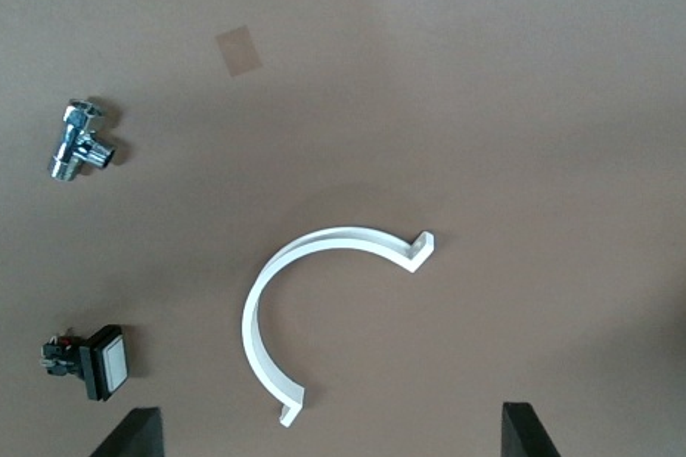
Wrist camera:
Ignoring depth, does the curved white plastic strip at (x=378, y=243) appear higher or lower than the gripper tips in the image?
higher
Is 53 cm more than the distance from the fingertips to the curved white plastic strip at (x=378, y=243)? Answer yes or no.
yes
